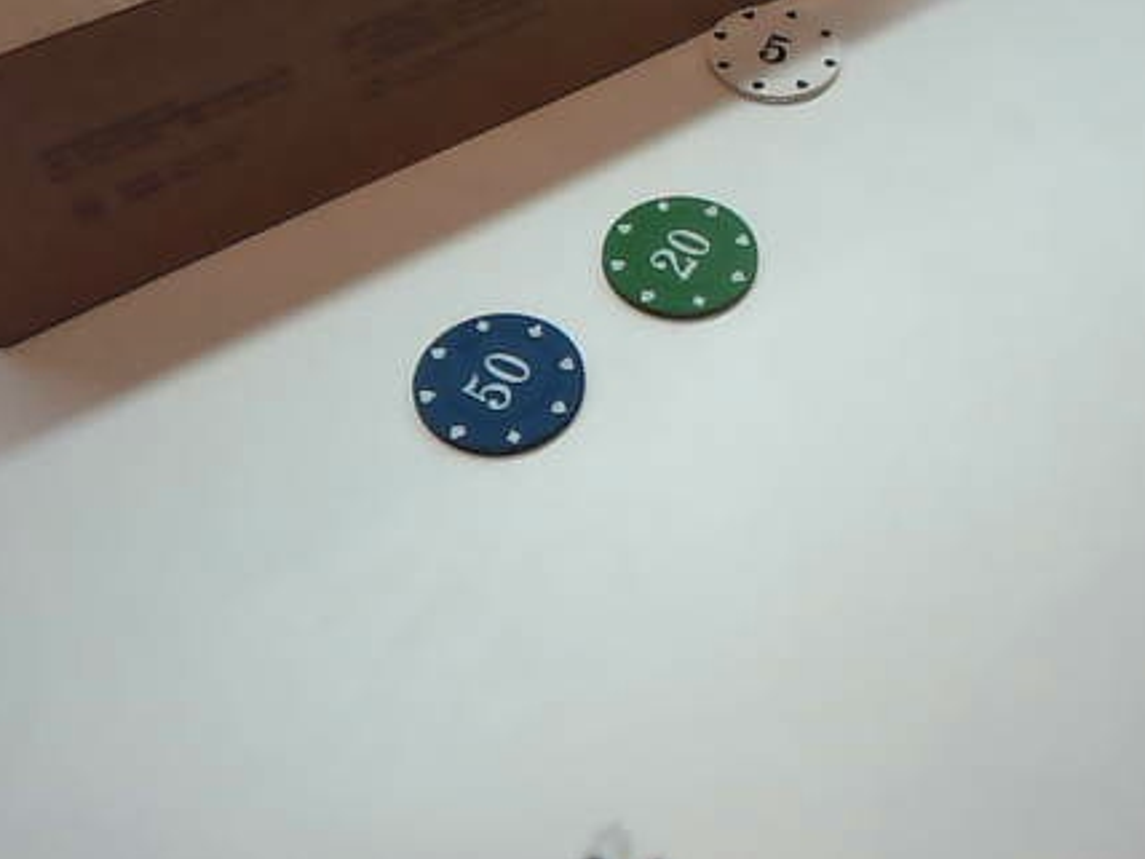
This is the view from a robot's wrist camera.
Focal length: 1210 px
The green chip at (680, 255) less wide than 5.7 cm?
Yes
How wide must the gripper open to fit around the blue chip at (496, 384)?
4 cm
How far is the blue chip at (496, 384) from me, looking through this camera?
27 cm
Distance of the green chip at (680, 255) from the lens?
30 cm
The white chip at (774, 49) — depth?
34 cm
